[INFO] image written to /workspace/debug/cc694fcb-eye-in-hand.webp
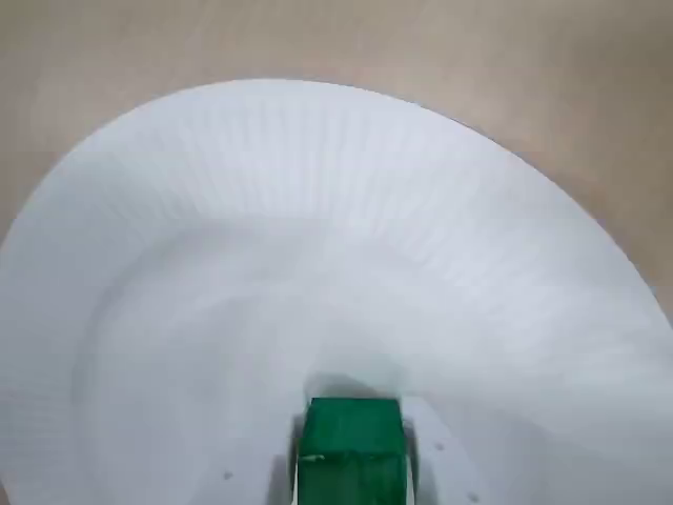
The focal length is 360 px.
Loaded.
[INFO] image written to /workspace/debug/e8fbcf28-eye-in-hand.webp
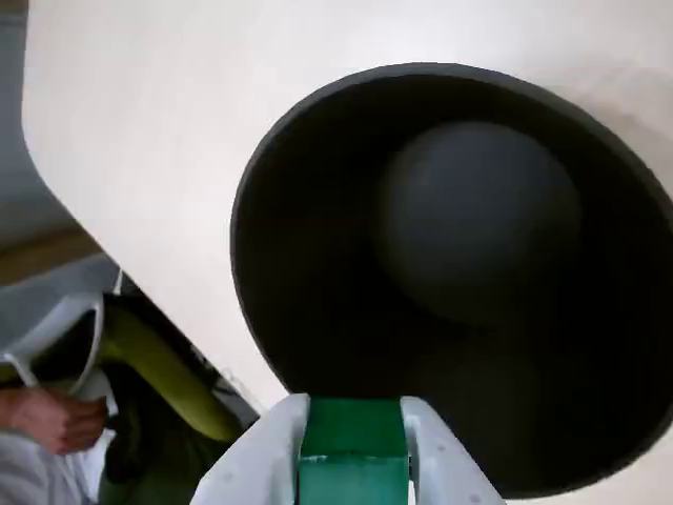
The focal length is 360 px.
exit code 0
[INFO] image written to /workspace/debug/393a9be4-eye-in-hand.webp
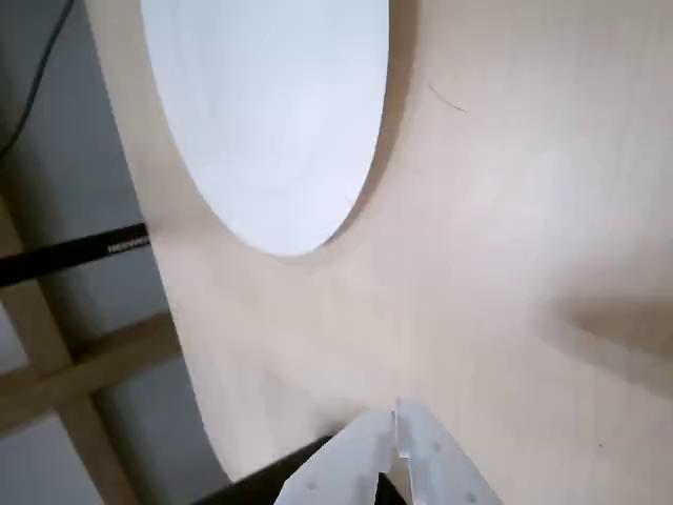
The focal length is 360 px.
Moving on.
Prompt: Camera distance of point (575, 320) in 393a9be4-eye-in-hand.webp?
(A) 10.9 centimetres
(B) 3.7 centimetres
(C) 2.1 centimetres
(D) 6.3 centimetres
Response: A

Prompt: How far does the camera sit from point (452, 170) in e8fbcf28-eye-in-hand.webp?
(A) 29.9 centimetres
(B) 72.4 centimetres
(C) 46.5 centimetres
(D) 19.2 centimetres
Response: D

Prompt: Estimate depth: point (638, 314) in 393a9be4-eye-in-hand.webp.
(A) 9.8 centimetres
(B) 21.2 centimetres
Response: A

